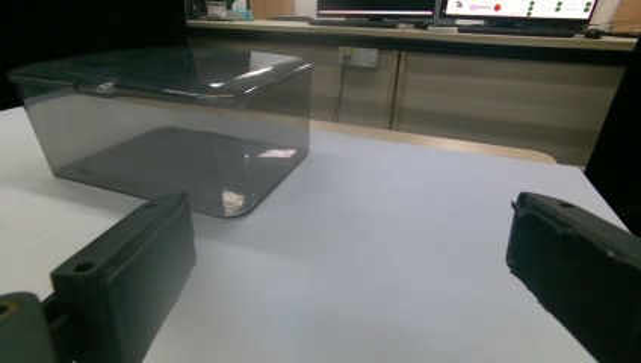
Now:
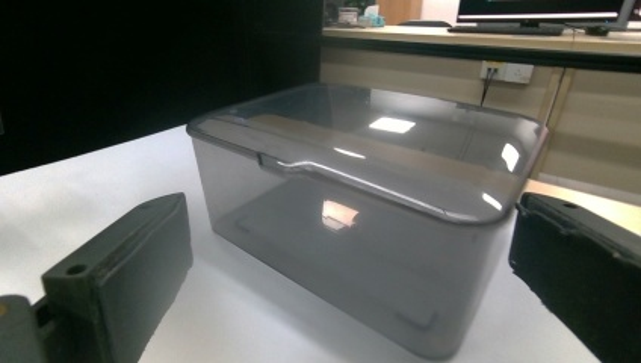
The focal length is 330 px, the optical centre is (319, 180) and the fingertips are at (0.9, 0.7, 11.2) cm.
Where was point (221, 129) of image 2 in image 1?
[41, 71]
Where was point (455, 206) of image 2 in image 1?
[221, 92]
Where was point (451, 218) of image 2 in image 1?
[213, 98]
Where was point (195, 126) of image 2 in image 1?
[14, 72]
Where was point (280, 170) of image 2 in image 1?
[94, 92]
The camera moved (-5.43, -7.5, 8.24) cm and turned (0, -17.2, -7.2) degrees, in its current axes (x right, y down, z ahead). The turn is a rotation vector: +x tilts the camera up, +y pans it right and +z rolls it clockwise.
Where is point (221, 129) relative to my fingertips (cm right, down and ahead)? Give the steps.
In image 1: (41, 71)
Lens distortion: small
Without the rotation = (41, 71) rotated by (0, 17.2, 7.2) degrees = (192, 66)
Parallax in y = 66 - 129 = -63 px
Pixels from centre = 66 - 180 = -114 px
Depth = (focal length * move down - pixels from centre * move ahead) / parallax = (330 * (-7.5) - (-114) * 8.24) / (-63) = (-2475 - (-939.36)) / (-63) = -1535.64 / (-63) = 24.4 cm
Right of the camera = (x - centre x) * depth / focal length = (221 - 319) * 24.4 / 330 = -7.2 cm
Down from the camera = (y - centre y) * depth / focal length = (129 - 180) * 24.4 / 330 = -3.8 cm
Offset = (right, down, depth) - fingertips = (-7.2, -3.8, 24.4) - (0.9, 0.7, 11.2) = (-8.1, -4.5, 13.2) cm
Would closing now pinch that exact spot? no
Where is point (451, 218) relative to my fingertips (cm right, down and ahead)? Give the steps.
In image 1: (213, 98)
Lens distortion: small
Without the rotation = (213, 98) rotated by (0, 17.2, 7.2) degrees = (326, 96)
Parallax in x = 326 - 451 = -125 px
Pixels from centre = 326 - 319 = 7 px
Depth = (focal length * move right - pixels from centre * move ahead) / parallax = (330 * (-5.43) - 7 * 8.24) / (-125) = (-1791.9 - 57.68) / (-125) = -1849.58 / (-125) = 14.8 cm
Right of the camera = (x - centre x) * depth / focal length = (451 - 319) * 14.8 / 330 = 5.9 cm
Down from the camera = (y - centre y) * depth / focal length = (218 - 180) * 14.8 / 330 = 1.7 cm
Offset = (right, down, depth) - fingertips = (5.9, 1.7, 14.8) - (0.9, 0.7, 11.2) = (5.0, 1.0, 3.6) cm
Would closing now pinch that exact spot? no
